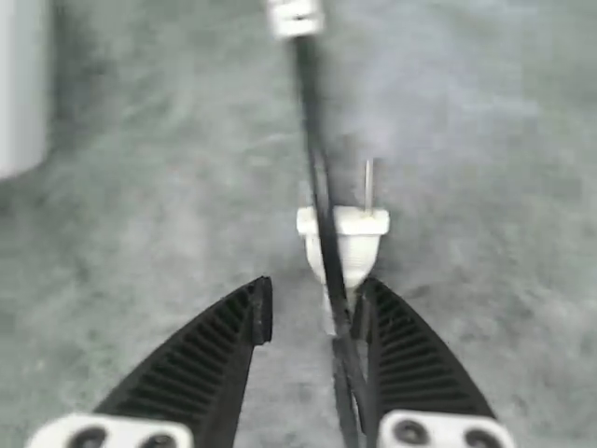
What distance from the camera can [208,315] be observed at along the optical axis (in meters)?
0.10

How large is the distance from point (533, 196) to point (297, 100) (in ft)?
0.23

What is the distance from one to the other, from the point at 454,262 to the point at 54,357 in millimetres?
126

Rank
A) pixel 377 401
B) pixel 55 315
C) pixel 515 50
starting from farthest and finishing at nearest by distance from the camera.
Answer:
pixel 55 315
pixel 515 50
pixel 377 401

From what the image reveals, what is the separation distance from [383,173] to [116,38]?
0.244 ft

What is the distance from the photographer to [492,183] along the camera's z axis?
0.12 metres

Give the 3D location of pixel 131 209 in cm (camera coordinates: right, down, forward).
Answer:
(-4.8, -0.4, 11.6)

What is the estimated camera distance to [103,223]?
11.7 cm

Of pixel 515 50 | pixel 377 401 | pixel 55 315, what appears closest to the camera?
pixel 377 401

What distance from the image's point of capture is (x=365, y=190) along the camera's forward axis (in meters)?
0.12

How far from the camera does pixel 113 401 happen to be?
0.262ft

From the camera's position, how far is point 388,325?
0.339 ft

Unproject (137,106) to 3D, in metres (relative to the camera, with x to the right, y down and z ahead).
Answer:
(-0.043, -0.030, 0.107)

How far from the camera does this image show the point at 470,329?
0.13m

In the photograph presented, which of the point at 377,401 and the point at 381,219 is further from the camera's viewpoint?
the point at 381,219

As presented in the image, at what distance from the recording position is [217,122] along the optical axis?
109 mm

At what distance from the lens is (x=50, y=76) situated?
0.10 meters

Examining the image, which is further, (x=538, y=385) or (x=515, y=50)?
(x=538, y=385)

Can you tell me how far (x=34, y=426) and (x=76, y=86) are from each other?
114 millimetres

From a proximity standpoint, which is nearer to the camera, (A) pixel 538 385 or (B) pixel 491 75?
(B) pixel 491 75

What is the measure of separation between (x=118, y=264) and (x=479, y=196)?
10.4 centimetres

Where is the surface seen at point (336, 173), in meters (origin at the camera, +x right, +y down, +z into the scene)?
(0.008, -0.014, 0.113)

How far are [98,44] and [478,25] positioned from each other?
0.303 feet
